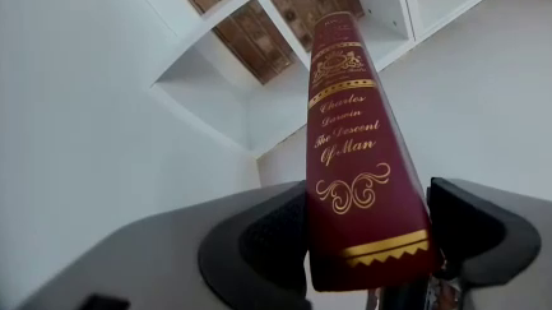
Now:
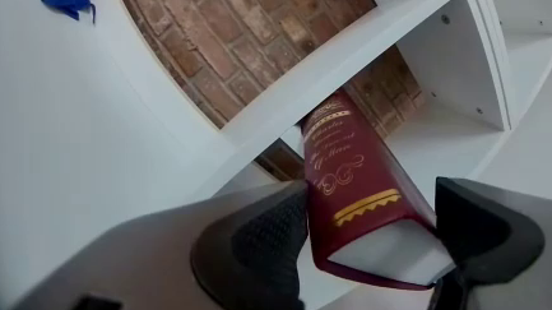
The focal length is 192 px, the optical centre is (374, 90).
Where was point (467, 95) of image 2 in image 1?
[386, 10]
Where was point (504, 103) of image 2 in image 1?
[408, 18]
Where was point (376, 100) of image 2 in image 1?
[327, 10]
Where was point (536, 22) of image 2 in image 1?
out of view
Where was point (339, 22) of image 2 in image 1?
out of view
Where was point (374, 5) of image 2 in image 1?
out of view
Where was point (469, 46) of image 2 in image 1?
out of view
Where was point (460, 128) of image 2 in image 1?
[381, 36]
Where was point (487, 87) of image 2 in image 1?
[396, 3]
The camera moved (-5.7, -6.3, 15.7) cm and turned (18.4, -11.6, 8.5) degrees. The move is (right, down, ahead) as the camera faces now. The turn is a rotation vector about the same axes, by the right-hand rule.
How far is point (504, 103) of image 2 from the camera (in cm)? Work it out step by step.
Match in image 1: (408, 18)
Lens distortion: too large to triangulate
Depth ≈ 26.9 cm
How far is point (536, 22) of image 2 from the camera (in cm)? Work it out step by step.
Match in image 1: out of view, so can't triangulate
Depth ≈ 39.5 cm
